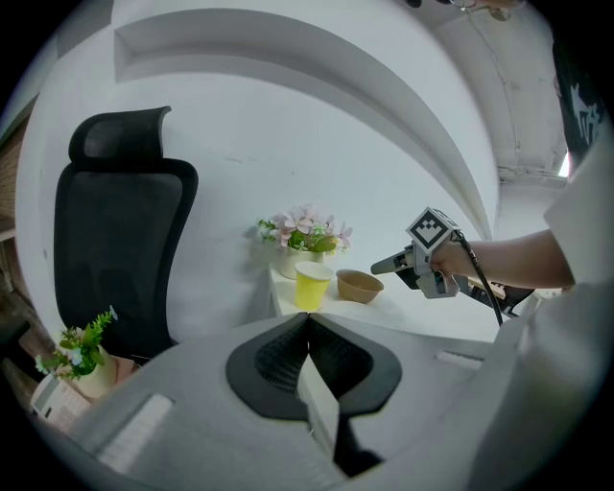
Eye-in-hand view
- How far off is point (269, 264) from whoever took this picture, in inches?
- 17.2in
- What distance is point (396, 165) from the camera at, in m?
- 0.536m
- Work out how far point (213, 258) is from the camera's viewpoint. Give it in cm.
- 38.5cm
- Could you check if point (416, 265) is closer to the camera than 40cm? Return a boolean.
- true
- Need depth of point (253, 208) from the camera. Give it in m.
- 0.394m
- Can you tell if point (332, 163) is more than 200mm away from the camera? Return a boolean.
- true
